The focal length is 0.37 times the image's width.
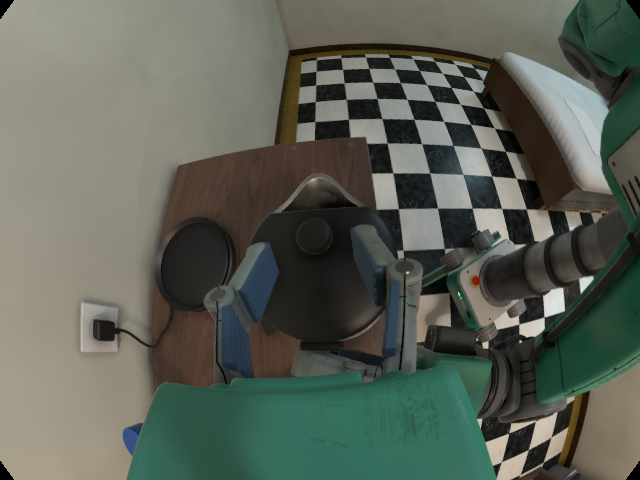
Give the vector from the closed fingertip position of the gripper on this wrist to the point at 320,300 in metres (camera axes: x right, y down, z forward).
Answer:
(0.004, 0.030, 0.030)

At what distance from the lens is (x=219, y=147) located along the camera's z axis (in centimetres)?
72.9

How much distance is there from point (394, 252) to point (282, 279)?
83 millimetres

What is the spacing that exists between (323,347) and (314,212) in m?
0.101

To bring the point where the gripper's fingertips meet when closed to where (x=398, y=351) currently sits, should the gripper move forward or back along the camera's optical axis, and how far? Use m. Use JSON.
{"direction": "back", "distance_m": 0.066}

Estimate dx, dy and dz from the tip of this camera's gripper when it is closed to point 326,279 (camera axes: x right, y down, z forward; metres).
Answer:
(0.008, 0.016, 0.033)

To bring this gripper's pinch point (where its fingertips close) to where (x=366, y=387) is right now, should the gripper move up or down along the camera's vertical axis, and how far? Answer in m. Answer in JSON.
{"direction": "down", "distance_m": 0.016}

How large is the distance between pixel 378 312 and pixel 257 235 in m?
0.109

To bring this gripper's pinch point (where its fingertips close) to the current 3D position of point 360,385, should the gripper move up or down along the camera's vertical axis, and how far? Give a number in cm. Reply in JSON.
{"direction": "down", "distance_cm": 1.7}

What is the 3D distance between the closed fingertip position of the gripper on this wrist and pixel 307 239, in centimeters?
2.7

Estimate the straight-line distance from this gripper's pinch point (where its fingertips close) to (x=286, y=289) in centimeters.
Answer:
4.7

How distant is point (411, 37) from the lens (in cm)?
158.6

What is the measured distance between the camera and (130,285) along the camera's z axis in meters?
0.351

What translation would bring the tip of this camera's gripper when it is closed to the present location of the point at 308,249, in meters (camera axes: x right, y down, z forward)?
(-0.003, -0.005, 0.023)

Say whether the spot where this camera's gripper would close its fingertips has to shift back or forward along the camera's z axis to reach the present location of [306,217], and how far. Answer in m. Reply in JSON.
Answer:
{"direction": "forward", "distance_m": 0.053}

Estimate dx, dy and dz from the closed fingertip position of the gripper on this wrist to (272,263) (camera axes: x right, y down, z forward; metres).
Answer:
(-0.023, 0.002, 0.007)

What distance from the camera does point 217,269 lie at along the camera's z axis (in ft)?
1.242

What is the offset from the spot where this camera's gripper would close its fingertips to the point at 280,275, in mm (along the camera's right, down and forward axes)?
(-24, 14, 39)

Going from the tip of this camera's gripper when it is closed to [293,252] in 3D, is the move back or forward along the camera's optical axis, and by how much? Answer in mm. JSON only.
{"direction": "forward", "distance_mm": 42}

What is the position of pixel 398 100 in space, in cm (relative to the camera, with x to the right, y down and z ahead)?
(59.8, -106.3, 149.8)
